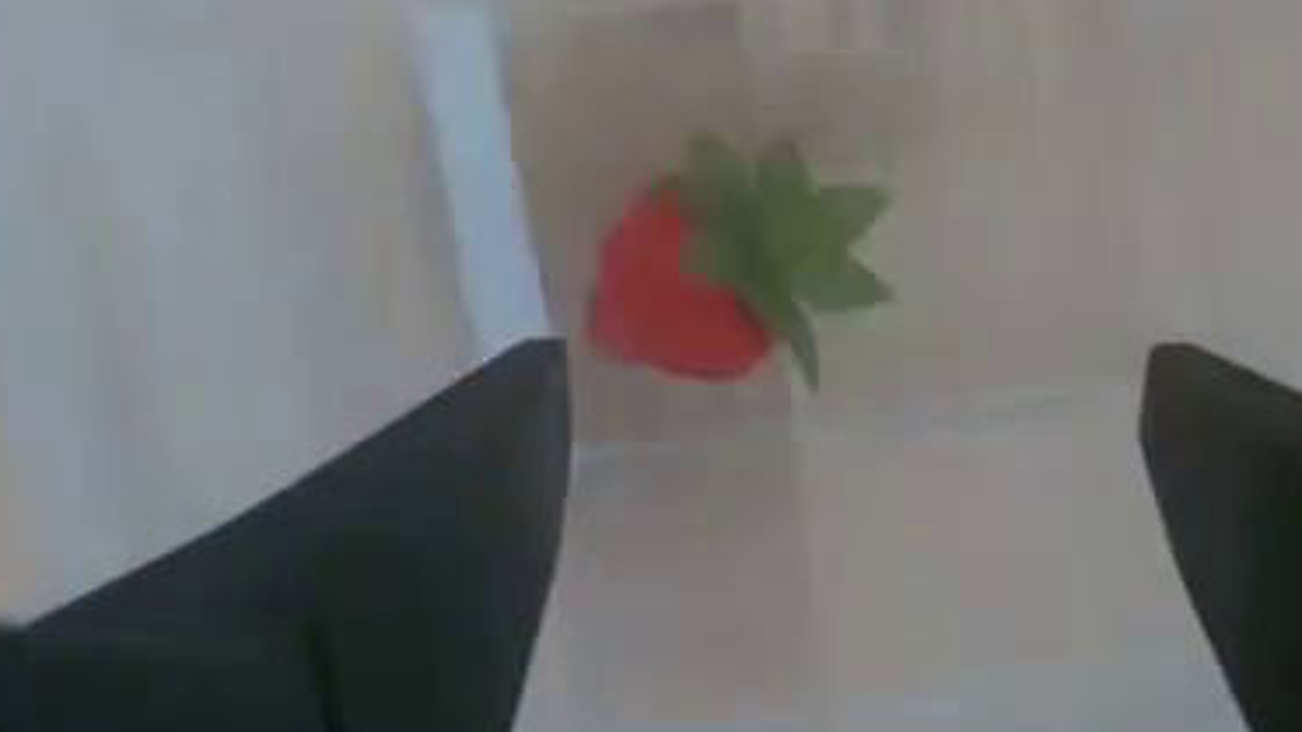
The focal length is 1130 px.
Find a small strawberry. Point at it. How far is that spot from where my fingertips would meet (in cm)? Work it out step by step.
Where the fingertips would meet: at (843, 423), depth ≈ 10.9 cm
Small strawberry: at (722, 264), depth ≈ 19.0 cm
Ahead = object depth − fingertip depth = 19.0 − 10.9 = 8.1 cm
Right of the fingertips ≈ -1.2 cm
Down from the fingertips ≈ -1.3 cm
Straight-line distance = √(ahead² + right² + down²) = √(8.1² + (-1.2)² + (-1.3)²) = 8.3 cm
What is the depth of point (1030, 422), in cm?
21.7
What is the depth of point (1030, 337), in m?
0.213
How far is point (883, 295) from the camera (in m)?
0.208
